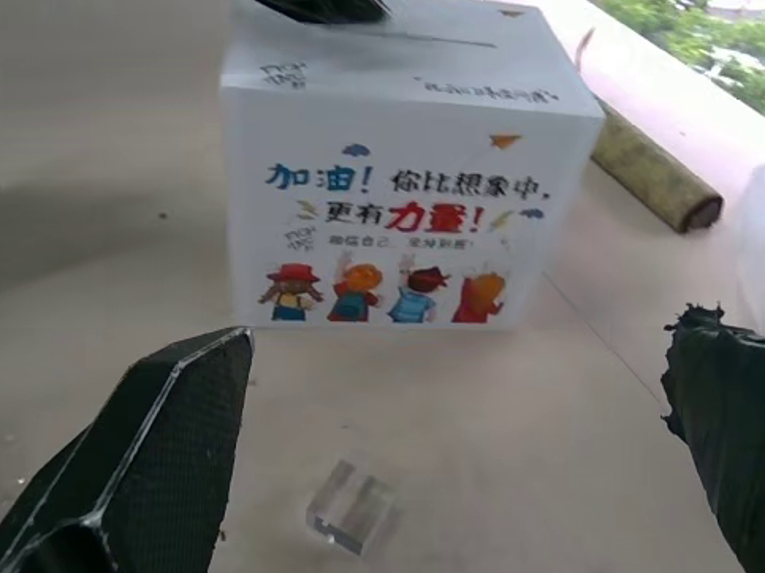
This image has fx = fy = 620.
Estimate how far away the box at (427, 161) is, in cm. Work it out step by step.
True size ≈ 17.5 cm
Edge pixels: (225, 161), (586, 161)
Size in the image = 586 - 225 = 361 px
Distance from the camera = focal length · true size / size in the image = 620 · 17.5 / 361 = 30.1 cm
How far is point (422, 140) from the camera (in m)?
0.290
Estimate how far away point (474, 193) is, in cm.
31.1
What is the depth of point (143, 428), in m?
0.067
